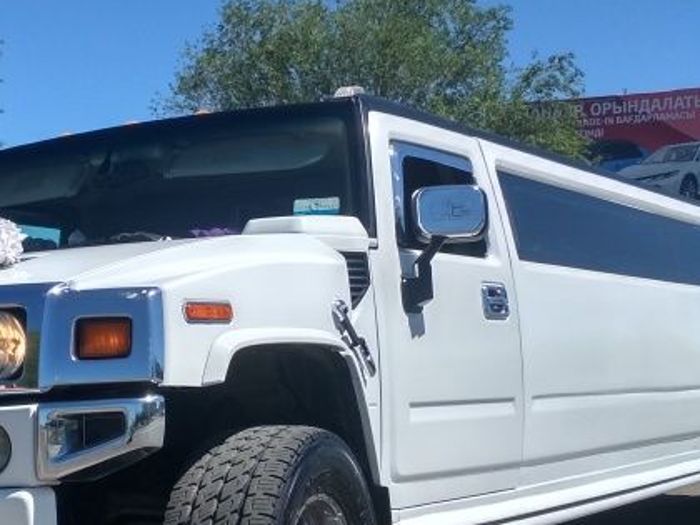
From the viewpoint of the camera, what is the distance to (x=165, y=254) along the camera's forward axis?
15.2 feet

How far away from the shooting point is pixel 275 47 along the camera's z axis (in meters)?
24.3

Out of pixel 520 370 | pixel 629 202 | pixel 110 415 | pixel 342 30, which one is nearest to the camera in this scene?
pixel 110 415

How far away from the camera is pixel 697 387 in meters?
8.82

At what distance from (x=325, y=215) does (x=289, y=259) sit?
61 cm

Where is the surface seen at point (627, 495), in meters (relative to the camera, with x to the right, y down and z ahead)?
(1.38, 1.16, 7.64)

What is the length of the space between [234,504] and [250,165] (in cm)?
186

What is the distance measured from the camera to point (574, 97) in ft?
92.0

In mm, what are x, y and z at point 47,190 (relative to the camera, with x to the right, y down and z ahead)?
(-1241, -295, 6104)

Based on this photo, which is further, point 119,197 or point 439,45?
point 439,45

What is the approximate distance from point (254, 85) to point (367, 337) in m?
19.7

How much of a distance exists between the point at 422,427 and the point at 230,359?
1.27m

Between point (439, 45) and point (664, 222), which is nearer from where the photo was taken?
point (664, 222)

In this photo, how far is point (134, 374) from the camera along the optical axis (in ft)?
13.5

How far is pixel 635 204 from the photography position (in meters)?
8.38

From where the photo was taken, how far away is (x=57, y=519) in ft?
13.6

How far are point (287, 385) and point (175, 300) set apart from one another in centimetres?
95

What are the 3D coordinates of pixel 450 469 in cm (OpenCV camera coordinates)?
(38, 78, 574)

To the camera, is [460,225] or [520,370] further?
[520,370]

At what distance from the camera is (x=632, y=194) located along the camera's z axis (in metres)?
8.36

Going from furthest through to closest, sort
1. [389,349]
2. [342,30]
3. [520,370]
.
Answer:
[342,30], [520,370], [389,349]

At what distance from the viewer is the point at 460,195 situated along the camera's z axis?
5.35m

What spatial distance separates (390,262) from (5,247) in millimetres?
1416
